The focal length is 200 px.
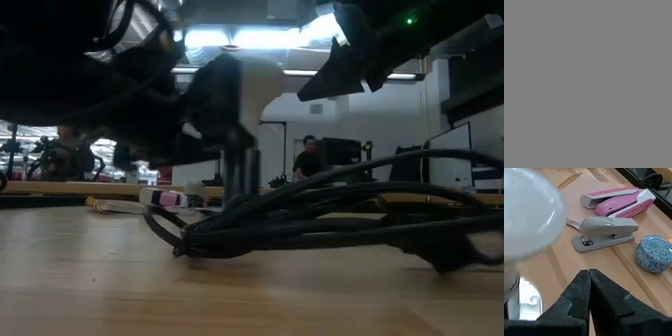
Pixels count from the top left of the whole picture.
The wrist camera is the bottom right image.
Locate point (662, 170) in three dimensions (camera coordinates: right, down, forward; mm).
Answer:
(201, -221, 551)

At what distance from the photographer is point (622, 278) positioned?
0.316 metres

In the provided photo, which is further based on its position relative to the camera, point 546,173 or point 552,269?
point 546,173

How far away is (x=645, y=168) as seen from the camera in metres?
0.589

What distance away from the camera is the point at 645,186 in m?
0.515

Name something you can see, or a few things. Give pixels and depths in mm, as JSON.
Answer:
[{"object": "stapler", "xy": [610, 232], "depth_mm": 336}]

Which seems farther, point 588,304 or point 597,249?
point 597,249

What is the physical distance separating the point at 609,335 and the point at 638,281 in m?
0.259

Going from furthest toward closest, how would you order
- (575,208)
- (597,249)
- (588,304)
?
(575,208)
(597,249)
(588,304)

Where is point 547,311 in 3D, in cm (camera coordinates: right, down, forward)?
(-1.3, 1.9, 6.4)

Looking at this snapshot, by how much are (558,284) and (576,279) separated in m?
0.193

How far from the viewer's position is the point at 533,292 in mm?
257

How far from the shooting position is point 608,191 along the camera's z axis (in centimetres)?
40.5

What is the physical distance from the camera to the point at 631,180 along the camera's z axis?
1.796 ft

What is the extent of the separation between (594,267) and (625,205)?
0.164 m

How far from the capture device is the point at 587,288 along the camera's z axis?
0.082m

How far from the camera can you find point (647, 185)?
52.2cm

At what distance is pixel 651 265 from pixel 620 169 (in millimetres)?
371
